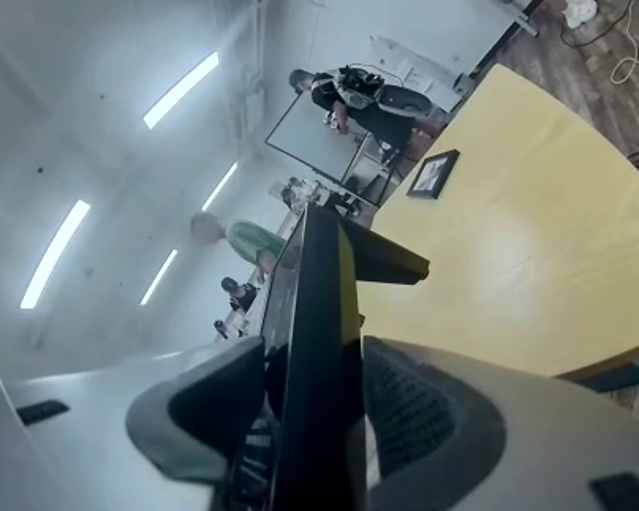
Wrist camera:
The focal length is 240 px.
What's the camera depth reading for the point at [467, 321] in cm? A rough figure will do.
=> about 26cm
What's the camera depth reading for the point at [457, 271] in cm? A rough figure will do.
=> about 31cm
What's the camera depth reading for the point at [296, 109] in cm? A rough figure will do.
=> about 235cm
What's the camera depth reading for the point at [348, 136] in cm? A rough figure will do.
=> about 241cm
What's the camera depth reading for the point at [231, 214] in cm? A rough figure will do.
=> about 536cm
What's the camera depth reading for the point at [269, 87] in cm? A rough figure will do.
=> about 383cm
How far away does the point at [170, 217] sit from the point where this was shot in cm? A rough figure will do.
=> about 438cm
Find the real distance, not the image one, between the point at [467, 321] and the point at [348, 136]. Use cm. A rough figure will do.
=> about 255cm
